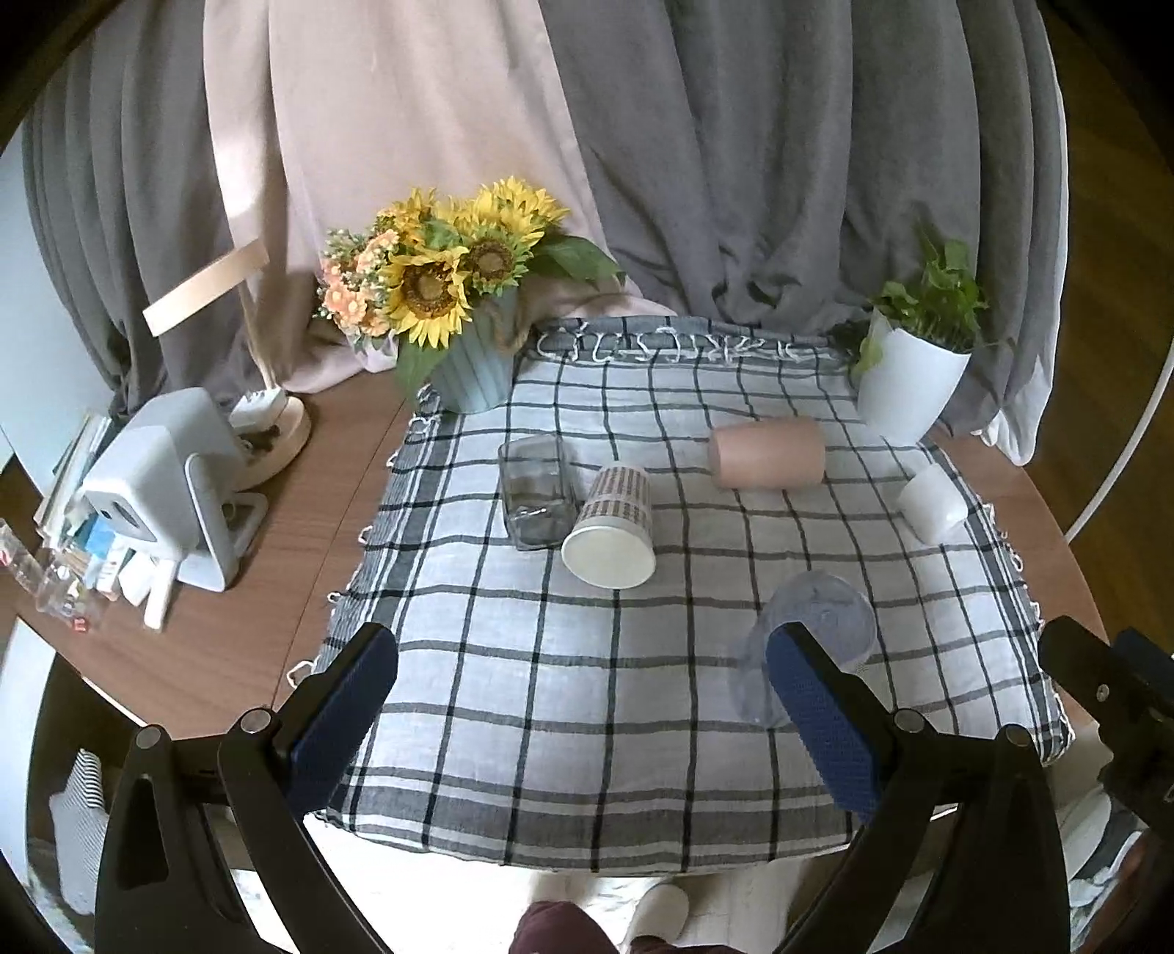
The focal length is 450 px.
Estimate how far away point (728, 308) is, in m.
0.580
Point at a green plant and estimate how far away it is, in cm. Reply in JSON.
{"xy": [939, 310], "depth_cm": 37.7}
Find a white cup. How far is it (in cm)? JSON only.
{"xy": [931, 501], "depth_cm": 35.0}
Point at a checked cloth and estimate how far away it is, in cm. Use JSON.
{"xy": [556, 720], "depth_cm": 29.7}
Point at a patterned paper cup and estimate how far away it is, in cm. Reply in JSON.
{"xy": [609, 544], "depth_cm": 33.7}
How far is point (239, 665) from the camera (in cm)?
32.0
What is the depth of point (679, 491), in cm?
44.3
